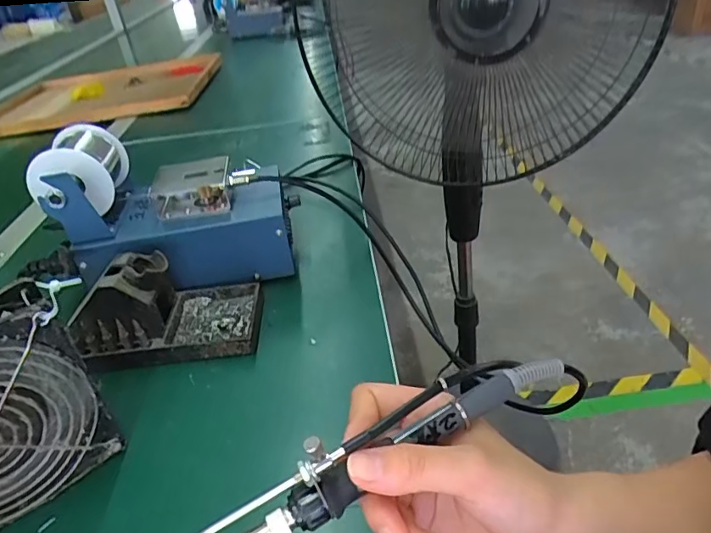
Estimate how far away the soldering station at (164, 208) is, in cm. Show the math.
Endpoints: (34, 201), (288, 206)
Physical size ≈ 23.2 cm
Size in the image = √((288 − 34)² + (206 − 201)²) = 254 px
Focal length ≈ 520 px
Distance = focal length × physical size / size in the image = 520 × 23.2 / 254 = 47.5 cm
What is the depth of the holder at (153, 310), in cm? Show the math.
Endpoints: (69, 324), (263, 301)
Physical size ≈ 15.5 cm
Size in the image = √((263 − 69)² + (324 − 301)²) = 195 px
Distance = focal length × physical size / size in the image = 520 × 15.5 / 195 = 41.3 cm
